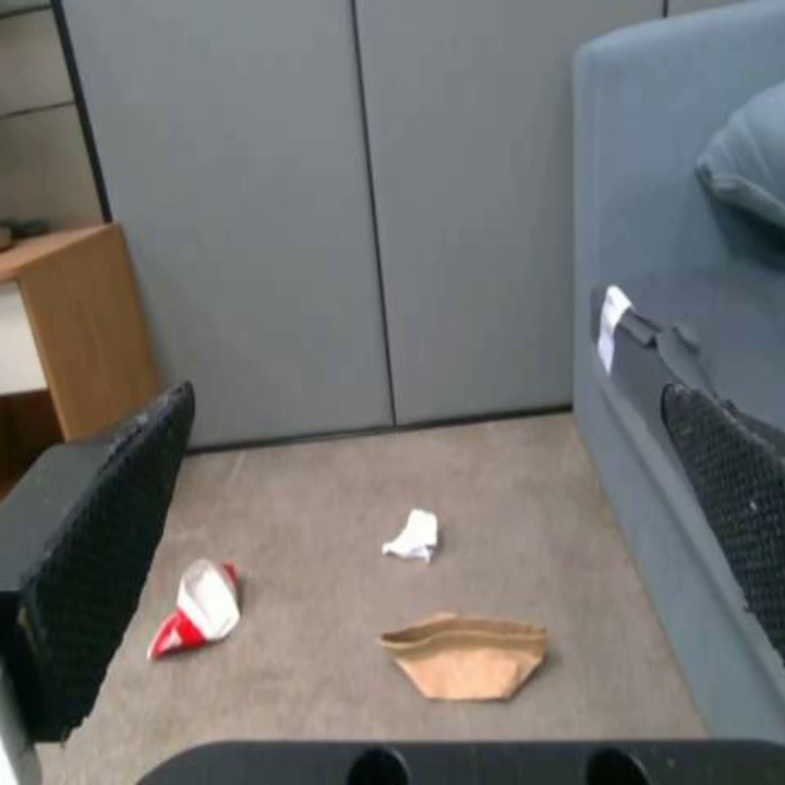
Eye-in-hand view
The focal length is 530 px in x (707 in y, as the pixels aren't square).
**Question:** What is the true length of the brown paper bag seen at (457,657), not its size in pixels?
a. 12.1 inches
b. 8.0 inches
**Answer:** b

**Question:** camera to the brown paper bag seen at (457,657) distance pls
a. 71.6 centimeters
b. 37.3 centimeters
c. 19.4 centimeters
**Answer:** a

